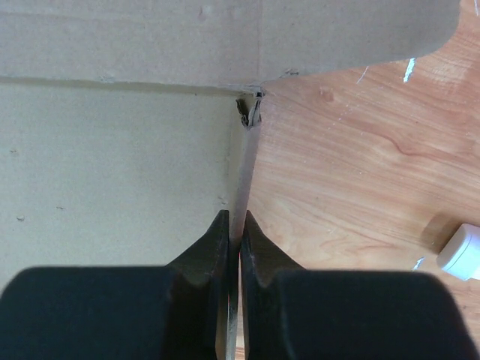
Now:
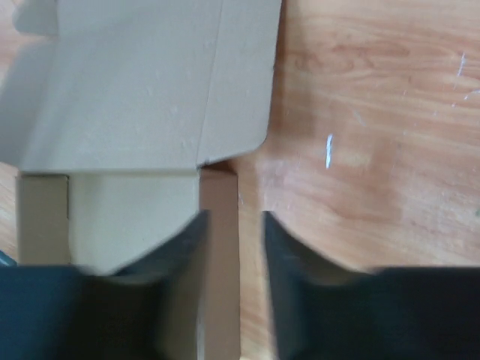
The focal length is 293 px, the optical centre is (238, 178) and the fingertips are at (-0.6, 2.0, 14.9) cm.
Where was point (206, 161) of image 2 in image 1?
[286, 75]
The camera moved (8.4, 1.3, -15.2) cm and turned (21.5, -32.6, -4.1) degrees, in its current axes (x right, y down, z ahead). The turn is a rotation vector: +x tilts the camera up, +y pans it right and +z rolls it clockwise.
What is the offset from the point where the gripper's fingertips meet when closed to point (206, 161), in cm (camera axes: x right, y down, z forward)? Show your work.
In image 1: (286, 75)
Lens distortion: small
Without the rotation = (286, 75) rotated by (-21.5, 32.6, 4.1) degrees = (497, 190)
Shift in x = 497 - 206 = 291 px
Pixels from centre = 497 - 238 = 259 px
Depth = (focal length * move right - pixels from centre * move ahead) / shift = (293 * 8.4 - 259 * (-15.2)) / 291 = (2461.2 - (-3936.8)) / 291 = 6398 / 291 = 22.0 cm
Right of the camera = (x - centre x) * depth / focal length = (206 - 238) * 22.0 / 293 = -2.4 cm
Down from the camera = (y - centre y) * depth / focal length = (161 - 178) * 22.0 / 293 = -1.3 cm
From the fingertips = (right, down, depth) - fingertips = (-2.4, -1.3, 22.0) - (-0.6, 2.0, 14.9) = (-1.8, -3.3, 7.1) cm
Between the fingers? no
